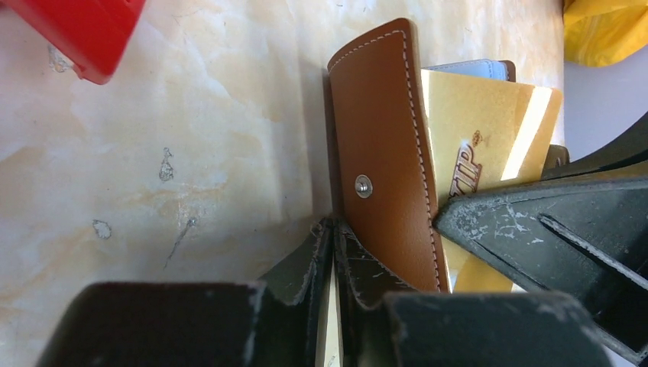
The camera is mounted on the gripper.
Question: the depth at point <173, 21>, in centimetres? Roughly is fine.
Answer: Point <173, 21> is at a depth of 11 cm.

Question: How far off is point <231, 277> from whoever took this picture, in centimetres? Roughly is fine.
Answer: Point <231, 277> is at a depth of 12 cm.

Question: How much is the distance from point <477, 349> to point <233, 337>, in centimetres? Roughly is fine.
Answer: A straight line from point <477, 349> to point <233, 337> would be 2 cm long.

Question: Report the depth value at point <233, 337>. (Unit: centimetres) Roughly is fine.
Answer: In this image, the depth of point <233, 337> is roughly 3 cm.

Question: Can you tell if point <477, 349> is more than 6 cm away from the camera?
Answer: no

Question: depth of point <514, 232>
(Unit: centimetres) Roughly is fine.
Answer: From the viewpoint of this photo, point <514, 232> is 11 cm away.

